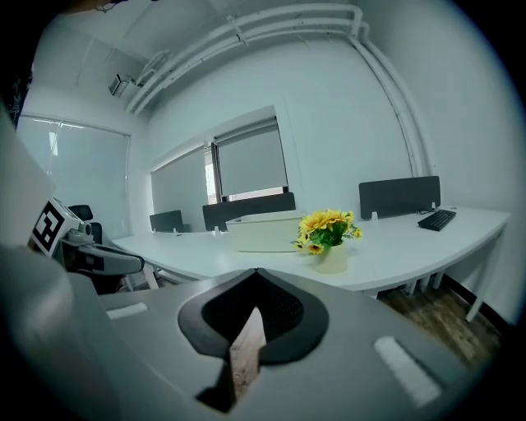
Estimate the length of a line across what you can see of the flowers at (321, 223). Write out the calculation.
Actual size ≈ 10.5 cm
Edges: (316, 211), (332, 247)
Size in the image = √((332 - 316)² + (247 - 211)²) = 39 px
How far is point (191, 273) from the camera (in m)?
0.385
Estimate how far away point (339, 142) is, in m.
0.758
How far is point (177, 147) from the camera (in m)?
1.225
